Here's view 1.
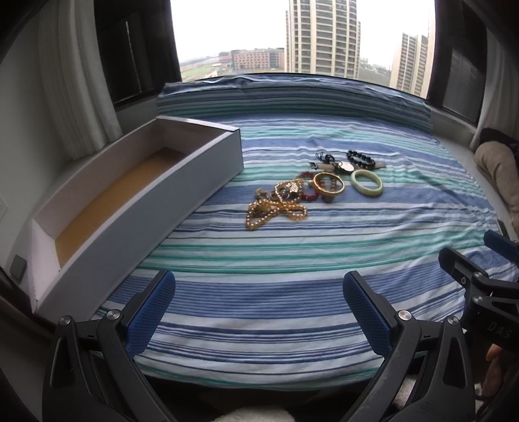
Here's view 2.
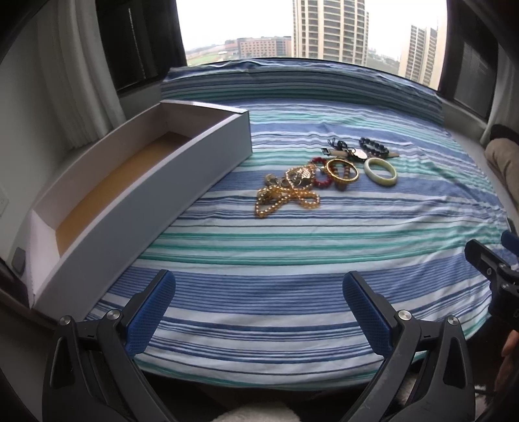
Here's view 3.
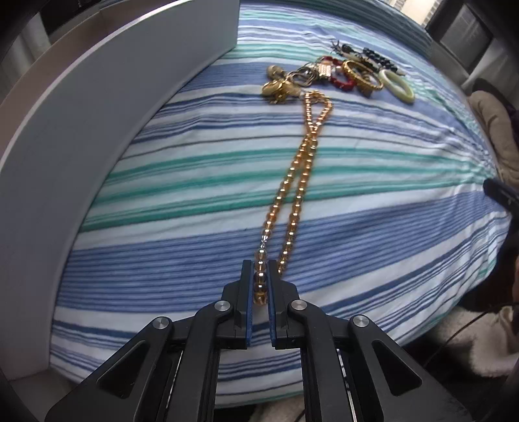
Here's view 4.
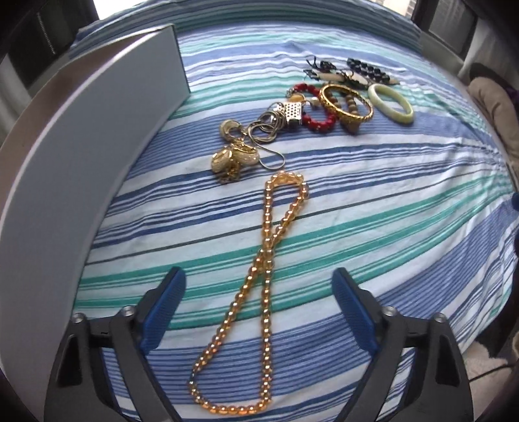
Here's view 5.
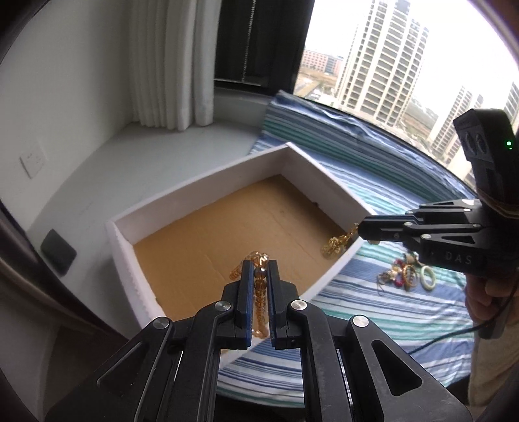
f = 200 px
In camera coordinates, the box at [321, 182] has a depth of 47 cm.
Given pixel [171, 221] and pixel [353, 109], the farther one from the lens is pixel [353, 109].
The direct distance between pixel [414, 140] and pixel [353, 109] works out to 33 cm.
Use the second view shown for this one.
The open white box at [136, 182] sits 23 cm from the camera.
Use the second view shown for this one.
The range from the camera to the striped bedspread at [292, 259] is 26 cm.
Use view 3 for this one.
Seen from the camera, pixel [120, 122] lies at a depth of 12 cm.
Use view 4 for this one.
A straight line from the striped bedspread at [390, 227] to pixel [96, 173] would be 25 cm long.
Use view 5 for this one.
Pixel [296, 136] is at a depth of 69 cm.
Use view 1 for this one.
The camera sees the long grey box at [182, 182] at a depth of 30 cm.
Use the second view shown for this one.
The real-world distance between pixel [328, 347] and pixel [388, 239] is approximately 18 cm.
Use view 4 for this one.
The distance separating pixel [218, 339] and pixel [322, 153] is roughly 17 cm.
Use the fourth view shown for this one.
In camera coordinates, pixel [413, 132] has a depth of 19 cm.
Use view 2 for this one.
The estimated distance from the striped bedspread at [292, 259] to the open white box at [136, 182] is 23 cm.
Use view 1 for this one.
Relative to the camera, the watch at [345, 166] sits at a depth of 41 cm.
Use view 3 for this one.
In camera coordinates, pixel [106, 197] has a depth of 13 cm.
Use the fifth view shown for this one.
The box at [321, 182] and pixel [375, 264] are 25 cm apart.
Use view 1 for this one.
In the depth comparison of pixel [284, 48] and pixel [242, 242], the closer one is pixel [242, 242].
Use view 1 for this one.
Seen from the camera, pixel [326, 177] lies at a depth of 40 cm.
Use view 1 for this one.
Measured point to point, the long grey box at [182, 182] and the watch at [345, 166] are 34 cm apart.
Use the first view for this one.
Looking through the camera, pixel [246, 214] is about 34 cm away.
